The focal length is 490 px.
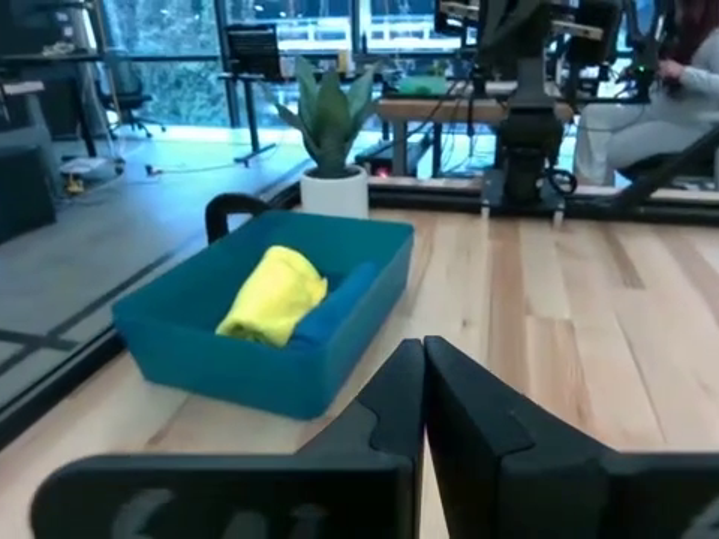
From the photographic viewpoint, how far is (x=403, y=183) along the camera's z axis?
33.06 inches

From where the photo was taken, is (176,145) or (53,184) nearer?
(53,184)

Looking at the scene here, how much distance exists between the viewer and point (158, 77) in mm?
4328

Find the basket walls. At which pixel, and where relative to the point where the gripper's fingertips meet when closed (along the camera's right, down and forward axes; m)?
[235,360], offset (-0.102, 0.045, 0.243)

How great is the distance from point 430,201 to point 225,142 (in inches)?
166.61

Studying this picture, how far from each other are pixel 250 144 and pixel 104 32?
146.3cm

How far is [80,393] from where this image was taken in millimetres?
395

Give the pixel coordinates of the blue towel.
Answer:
(340, 300)

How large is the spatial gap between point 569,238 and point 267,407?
0.483 meters

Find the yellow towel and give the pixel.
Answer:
(273, 292)

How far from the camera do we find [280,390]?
0.349 metres

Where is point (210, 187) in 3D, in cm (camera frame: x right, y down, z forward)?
(-116.9, -64.3, 385.9)

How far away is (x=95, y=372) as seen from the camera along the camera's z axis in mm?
419

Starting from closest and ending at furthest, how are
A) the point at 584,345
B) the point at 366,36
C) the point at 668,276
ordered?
the point at 584,345 → the point at 668,276 → the point at 366,36

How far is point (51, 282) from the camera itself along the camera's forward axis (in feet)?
8.144

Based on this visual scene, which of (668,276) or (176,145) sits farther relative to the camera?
(176,145)

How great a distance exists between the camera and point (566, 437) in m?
0.060

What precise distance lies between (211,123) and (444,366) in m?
4.689

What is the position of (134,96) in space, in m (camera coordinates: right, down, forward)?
(-1.985, -1.527, 4.330)

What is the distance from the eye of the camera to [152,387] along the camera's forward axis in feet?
1.313
